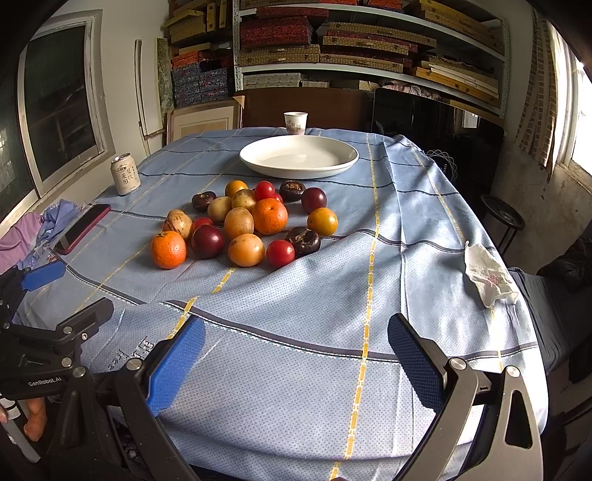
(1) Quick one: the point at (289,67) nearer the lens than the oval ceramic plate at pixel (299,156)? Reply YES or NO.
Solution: NO
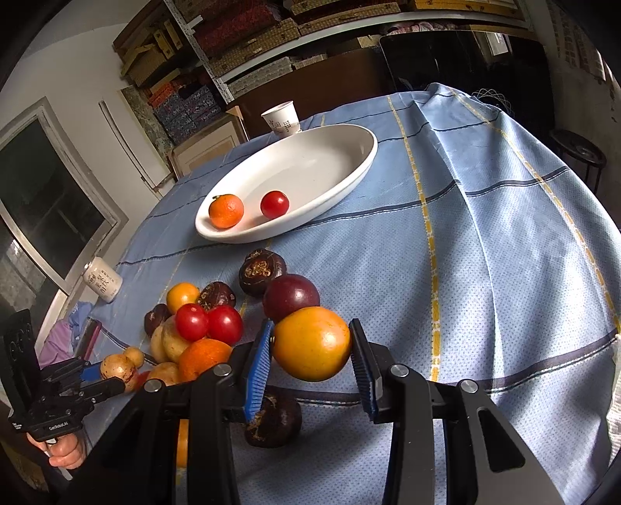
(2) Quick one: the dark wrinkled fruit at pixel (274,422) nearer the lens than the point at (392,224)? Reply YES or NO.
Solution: YES
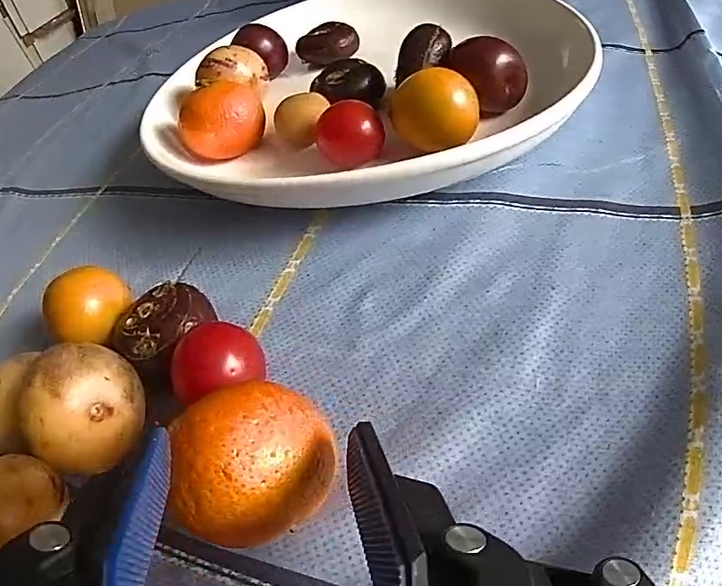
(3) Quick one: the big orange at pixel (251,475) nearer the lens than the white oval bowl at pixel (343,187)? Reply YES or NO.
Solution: YES
